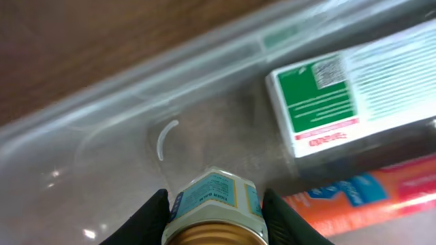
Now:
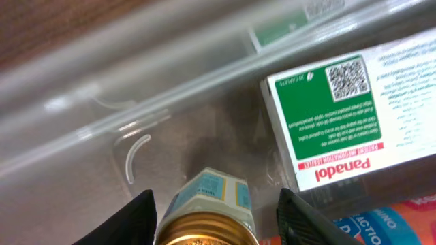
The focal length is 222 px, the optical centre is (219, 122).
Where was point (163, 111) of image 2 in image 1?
[188, 101]
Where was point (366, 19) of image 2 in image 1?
[346, 28]
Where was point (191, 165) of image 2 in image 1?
[211, 142]
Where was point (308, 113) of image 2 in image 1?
[301, 98]
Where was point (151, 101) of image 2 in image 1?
[179, 93]
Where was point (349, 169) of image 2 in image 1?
[332, 139]
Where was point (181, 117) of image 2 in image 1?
[202, 105]
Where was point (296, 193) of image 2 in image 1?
[295, 166]
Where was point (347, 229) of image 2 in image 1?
[334, 188]
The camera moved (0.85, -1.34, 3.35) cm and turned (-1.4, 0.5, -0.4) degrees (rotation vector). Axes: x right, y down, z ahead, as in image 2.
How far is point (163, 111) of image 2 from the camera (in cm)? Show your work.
Same point in image 1: (188, 101)
Lens distortion: small
Without the rotation = (188, 101) rotated by (1.4, -0.5, 0.4) degrees = (186, 95)
Parallax in x = 186 - 163 = 23 px
Pixels from centre = 186 - 219 = -33 px
Depth = (focal length × move right - pixels from centre × move ahead) / parallax = (222 × 0.85 - (-33) × 3.35) / 23 = (188.7 - (-110.55)) / 23 = 299.25 / 23 = 13.0 cm
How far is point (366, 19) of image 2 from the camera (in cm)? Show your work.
Same point in image 1: (346, 28)
Lens distortion: small
Without the rotation = (346, 28) rotated by (1.4, -0.5, 0.4) degrees = (345, 23)
Parallax in x = 345 - 366 = -21 px
Pixels from centre = 345 - 219 = 126 px
Depth = (focal length × move right - pixels from centre × move ahead) / parallax = (222 × 0.85 - 126 × 3.35) / (-21) = (188.7 - 422.1) / (-21) = -233.4 / (-21) = 11.1 cm
